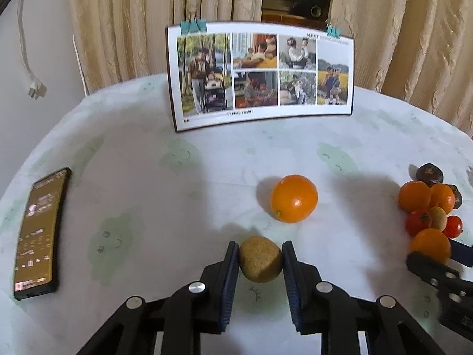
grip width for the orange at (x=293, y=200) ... 0.040 meters
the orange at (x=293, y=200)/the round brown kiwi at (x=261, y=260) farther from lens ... The orange
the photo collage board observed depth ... 0.238 meters
